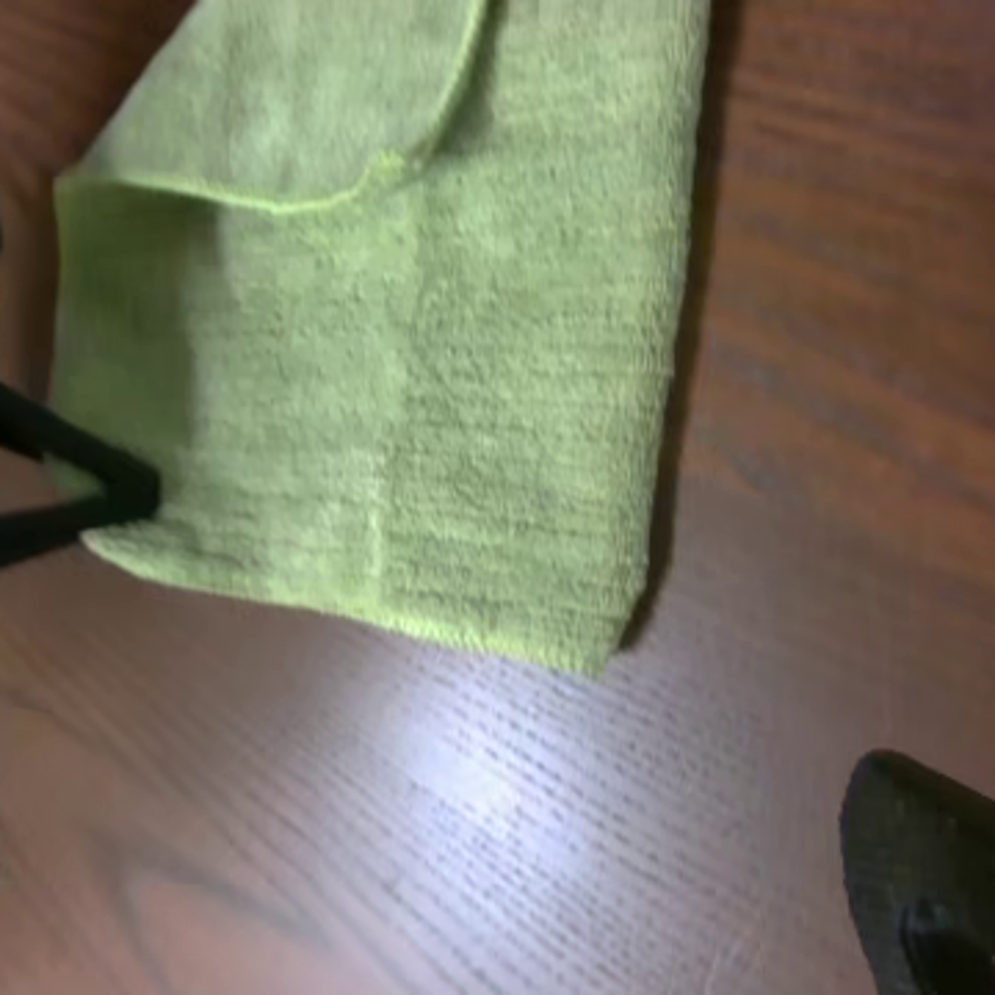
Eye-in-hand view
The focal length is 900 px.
Q: How much do the fingers need to go left or right to get in line with the cloth at (371,197), in metres? No need to be exact. Positive means right.
A: -0.01
Q: How far in front of the tool tip does the cloth at (371,197) sit along the gripper's axis, ignoring sideways offset, in metres? No need to be exact.
A: 0.19
Q: up or down in the cam view to aim at the cloth at (371,197)
A: up
